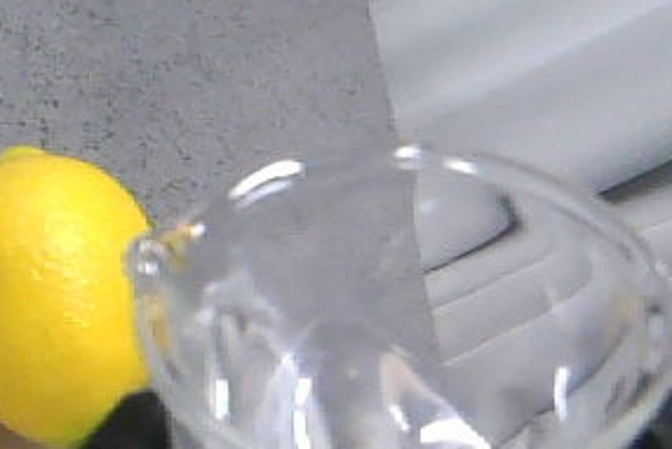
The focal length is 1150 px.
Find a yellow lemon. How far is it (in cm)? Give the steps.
Position in the image: (22, 273)
Edges: (30, 437), (39, 150)
Apparent size = √((39 - 30)² + (437 - 150)²) = 287 px
True size ≈ 8.0 cm
Distance = focal length × true size / apparent size = 1150 × 8.0 / 287 = 32.1 cm
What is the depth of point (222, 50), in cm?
57.1
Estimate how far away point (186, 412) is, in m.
0.103
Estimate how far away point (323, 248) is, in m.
0.122
